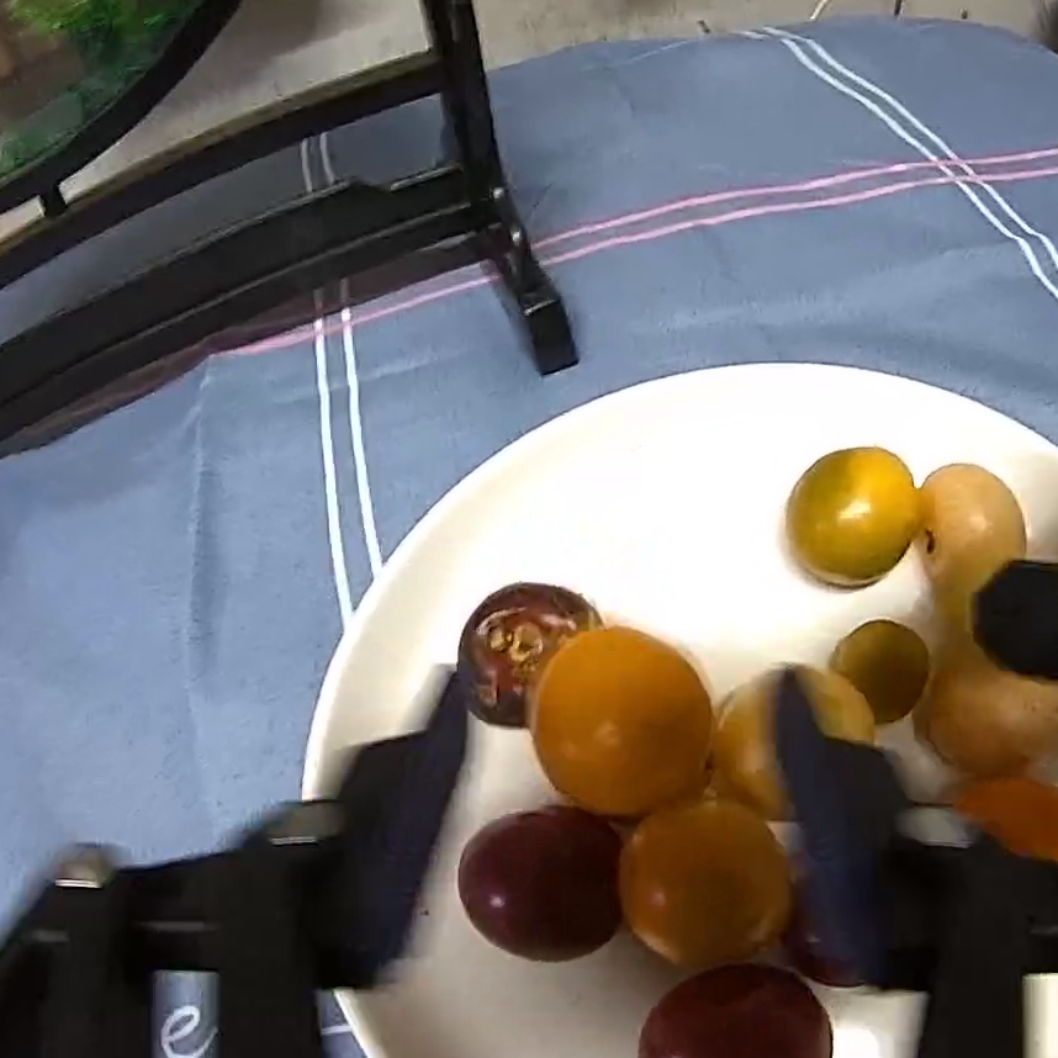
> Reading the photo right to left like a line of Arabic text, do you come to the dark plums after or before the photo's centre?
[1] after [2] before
[2] before
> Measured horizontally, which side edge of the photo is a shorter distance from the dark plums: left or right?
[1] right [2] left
[1] right
